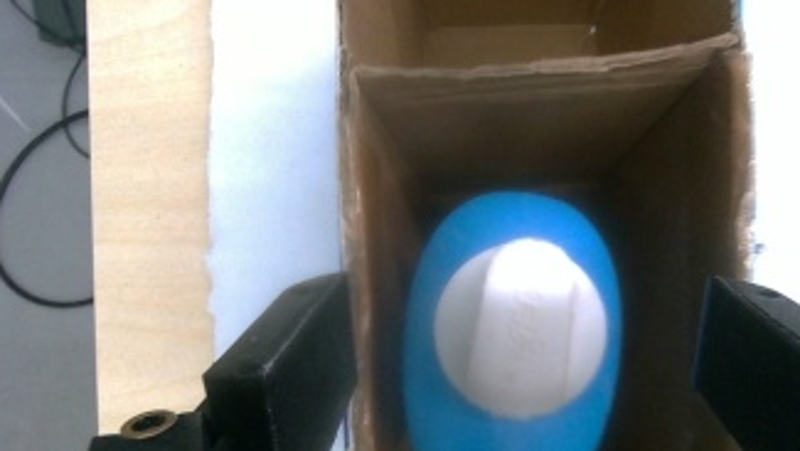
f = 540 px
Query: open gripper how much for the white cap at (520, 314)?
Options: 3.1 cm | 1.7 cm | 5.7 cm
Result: 3.1 cm
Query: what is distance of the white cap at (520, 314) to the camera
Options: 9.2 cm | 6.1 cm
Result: 9.2 cm
